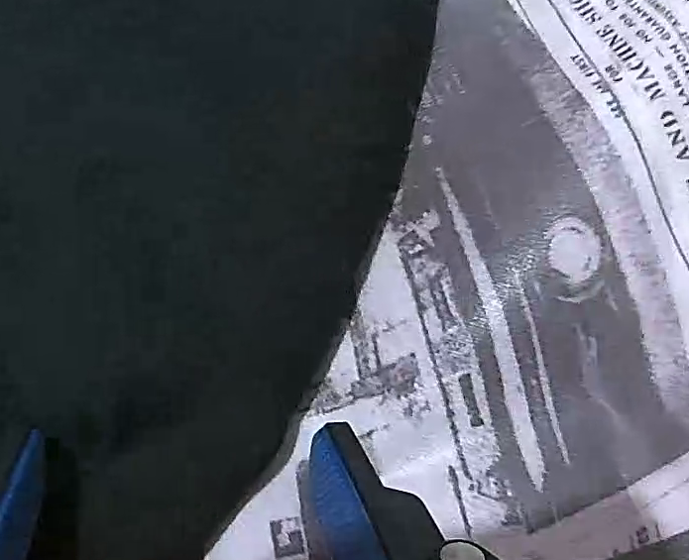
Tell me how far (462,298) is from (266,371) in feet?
0.150

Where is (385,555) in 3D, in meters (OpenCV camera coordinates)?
(0.007, 0.037, 0.078)

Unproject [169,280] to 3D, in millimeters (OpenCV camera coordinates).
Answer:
(-35, 0, 120)

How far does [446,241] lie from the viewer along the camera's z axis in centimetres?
13.8

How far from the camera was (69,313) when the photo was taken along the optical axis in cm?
11.6

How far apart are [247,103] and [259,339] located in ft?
0.184

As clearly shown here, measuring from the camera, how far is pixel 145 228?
124 mm

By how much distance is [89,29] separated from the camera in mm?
151

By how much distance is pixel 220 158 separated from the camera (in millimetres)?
132

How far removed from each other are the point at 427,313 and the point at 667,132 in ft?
0.247

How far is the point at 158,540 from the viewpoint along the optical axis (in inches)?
4.06

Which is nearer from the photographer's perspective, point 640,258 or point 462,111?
point 640,258

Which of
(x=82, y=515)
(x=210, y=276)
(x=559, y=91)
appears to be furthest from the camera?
(x=559, y=91)

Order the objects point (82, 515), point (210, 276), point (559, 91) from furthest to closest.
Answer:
point (559, 91), point (210, 276), point (82, 515)

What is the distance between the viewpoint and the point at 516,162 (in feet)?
0.459

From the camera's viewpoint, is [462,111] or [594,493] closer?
[594,493]

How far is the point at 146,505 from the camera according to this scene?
0.104 m

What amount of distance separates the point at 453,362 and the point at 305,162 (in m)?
0.053

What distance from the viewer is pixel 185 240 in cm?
12.4

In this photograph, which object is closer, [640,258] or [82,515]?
[82,515]

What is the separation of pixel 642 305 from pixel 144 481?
0.359ft

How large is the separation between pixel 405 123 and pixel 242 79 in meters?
0.040

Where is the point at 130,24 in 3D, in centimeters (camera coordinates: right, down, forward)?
(-5.5, -7.1, 15.0)
